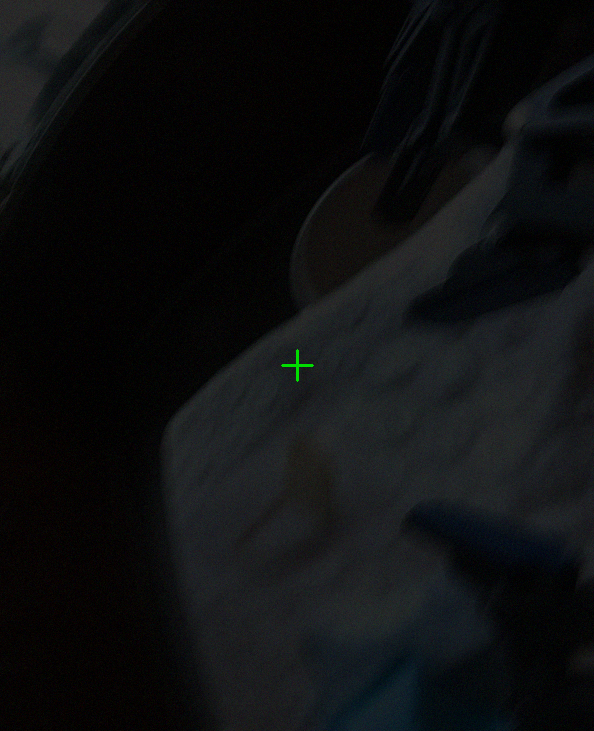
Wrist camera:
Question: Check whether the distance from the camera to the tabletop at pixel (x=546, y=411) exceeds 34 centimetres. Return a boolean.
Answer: false

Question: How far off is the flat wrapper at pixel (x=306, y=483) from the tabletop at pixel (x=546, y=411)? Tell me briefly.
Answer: Roughly 16 centimetres in a straight line.

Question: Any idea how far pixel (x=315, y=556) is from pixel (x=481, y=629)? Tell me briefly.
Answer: Roughly 13 centimetres.

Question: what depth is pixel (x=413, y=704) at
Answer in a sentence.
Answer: It's roughly 12 centimetres from the lens.

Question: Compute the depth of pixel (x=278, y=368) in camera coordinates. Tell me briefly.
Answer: About 31 centimetres from the camera.

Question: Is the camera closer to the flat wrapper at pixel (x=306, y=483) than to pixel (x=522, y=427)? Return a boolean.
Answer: false

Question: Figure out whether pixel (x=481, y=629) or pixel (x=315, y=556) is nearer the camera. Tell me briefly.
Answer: Pixel (x=481, y=629), I think.

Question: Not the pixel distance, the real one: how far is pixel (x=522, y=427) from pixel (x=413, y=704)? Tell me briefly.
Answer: Close to 15 centimetres.

